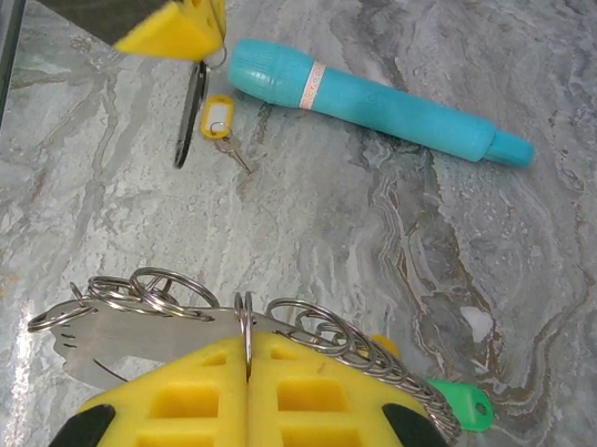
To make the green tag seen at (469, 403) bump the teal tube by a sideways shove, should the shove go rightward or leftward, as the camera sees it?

leftward

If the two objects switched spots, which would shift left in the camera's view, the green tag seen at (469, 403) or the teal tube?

the green tag

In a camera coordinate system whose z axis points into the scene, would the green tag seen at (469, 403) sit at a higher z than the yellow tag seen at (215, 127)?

no

